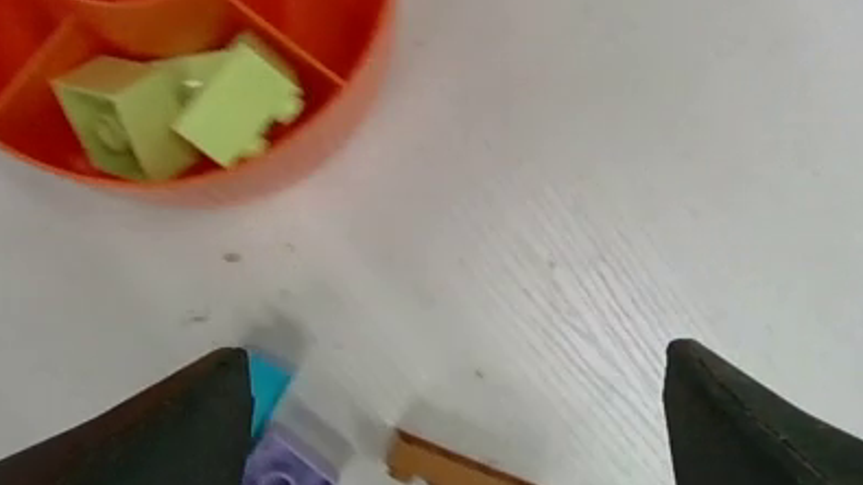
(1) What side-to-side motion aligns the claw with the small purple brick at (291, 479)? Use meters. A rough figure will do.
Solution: In the left-right direction, the small purple brick at (291, 479) is displaced from the claw by 0.07 m left.
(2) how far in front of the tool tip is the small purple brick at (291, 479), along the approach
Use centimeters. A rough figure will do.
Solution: The approach-axis offset between the TCP and the small purple brick at (291, 479) is 6 cm.
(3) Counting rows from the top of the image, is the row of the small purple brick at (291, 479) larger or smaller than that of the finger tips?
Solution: The row number is larger for the small purple brick at (291, 479).
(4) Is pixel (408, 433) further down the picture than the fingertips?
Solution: Yes.
